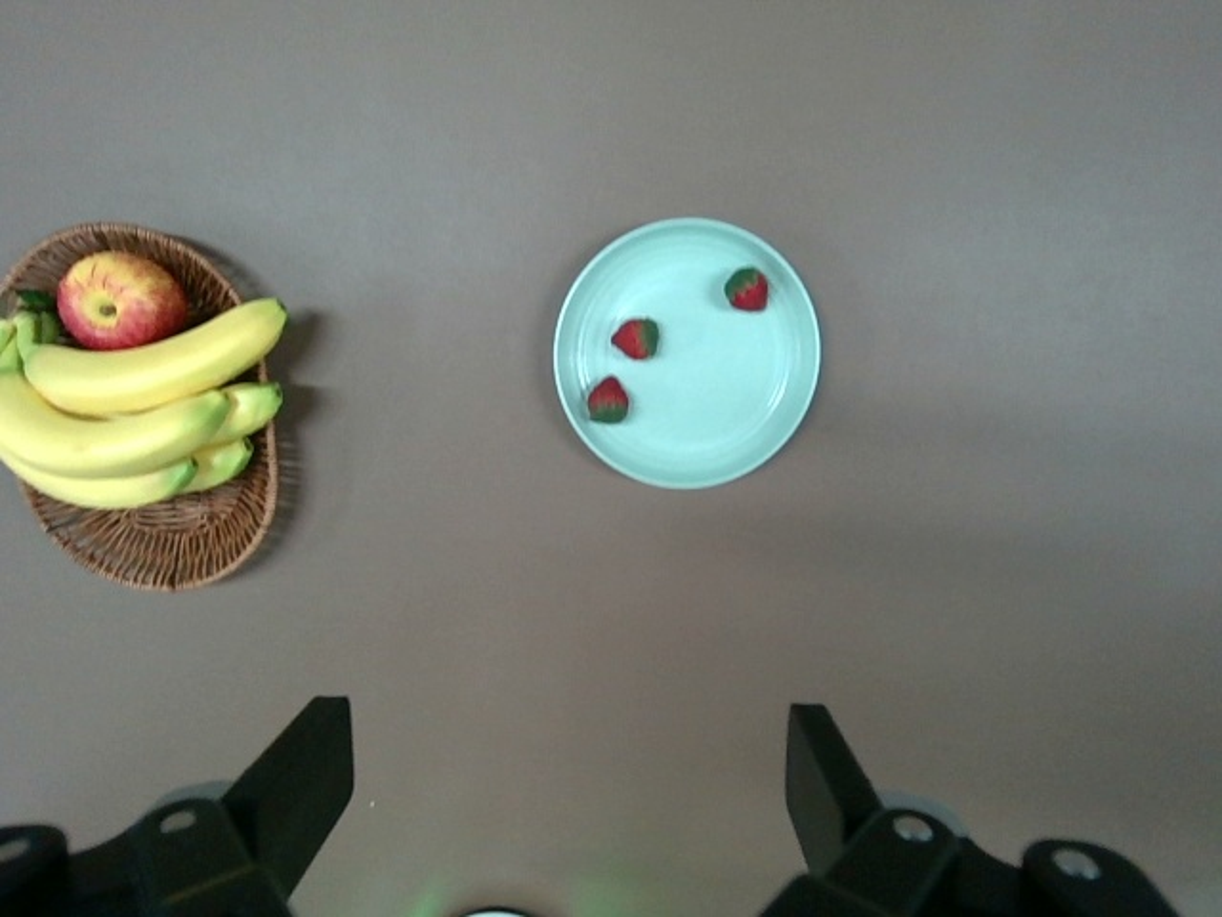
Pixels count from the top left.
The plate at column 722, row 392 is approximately 7.8 inches in width.
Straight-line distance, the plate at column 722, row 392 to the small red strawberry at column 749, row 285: 3.4 inches.
